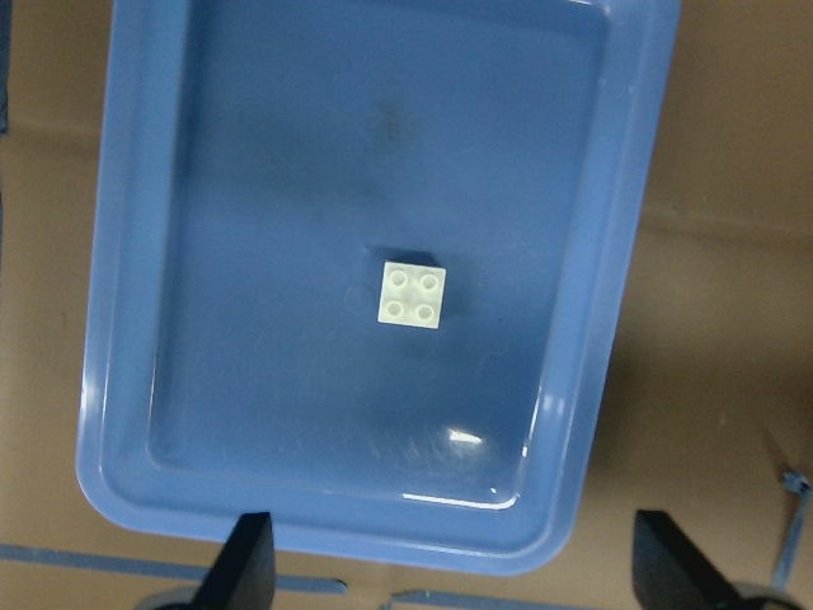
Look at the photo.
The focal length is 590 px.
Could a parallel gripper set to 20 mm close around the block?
no

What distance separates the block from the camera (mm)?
352 mm

